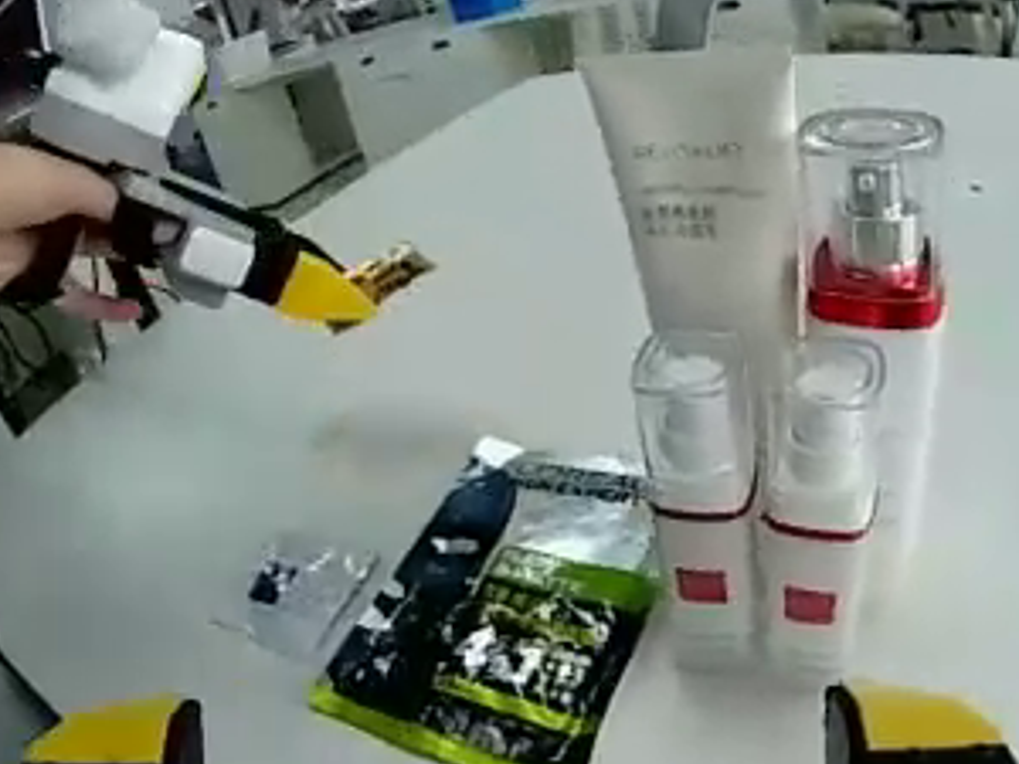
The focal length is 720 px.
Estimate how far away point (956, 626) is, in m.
0.207
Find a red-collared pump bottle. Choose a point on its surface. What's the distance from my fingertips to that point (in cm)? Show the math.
Where the fingertips would meet: at (572, 679), depth: about 12.8 cm
Red-collared pump bottle: at (691, 371), depth: about 16.8 cm
Ahead = object depth - fingertip depth = 16.8 - 12.8 = 4.0 cm
Right of the fingertips: about 3.1 cm
Down from the fingertips: about -5.9 cm
Straight-line distance = sqrt(ahead^2 + right^2 + down^2) = sqrt(4.0^2 + 3.1^2 + (-5.9)^2) = 7.8 cm
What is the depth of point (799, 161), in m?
0.167
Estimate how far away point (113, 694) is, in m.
0.273
